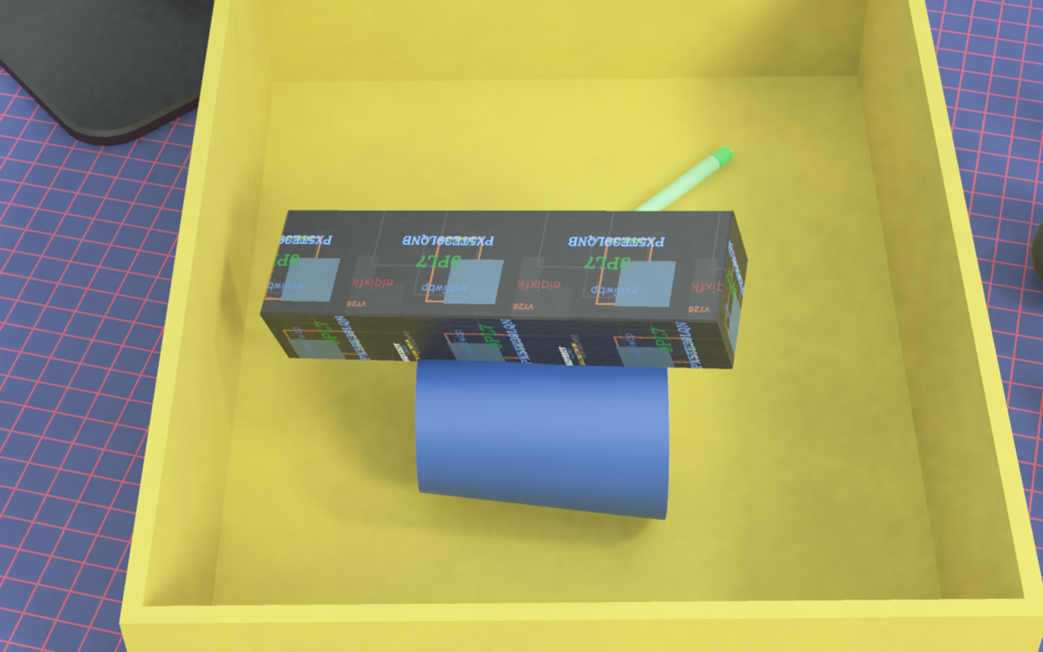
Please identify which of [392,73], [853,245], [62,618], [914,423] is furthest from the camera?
[392,73]

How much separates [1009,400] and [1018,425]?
13mm

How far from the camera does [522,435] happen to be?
0.789 m

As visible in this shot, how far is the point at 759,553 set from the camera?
825mm

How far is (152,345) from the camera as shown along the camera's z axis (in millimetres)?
908

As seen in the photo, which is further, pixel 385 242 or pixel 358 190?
pixel 358 190

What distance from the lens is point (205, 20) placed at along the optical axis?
103.8cm

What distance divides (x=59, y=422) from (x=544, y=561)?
0.220 m

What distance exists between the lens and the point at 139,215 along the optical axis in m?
0.961

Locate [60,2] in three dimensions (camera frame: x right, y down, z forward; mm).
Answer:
(-234, -164, 1049)

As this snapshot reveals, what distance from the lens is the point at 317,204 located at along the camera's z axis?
0.960 meters

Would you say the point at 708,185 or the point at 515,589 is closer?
the point at 515,589

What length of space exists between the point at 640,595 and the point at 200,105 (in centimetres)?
26.4

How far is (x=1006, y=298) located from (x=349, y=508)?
30.8 centimetres

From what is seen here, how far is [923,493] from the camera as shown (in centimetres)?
84.4

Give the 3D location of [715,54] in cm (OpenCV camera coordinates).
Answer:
(9.4, -13.2, 100.4)

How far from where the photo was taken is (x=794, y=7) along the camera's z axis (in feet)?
3.222
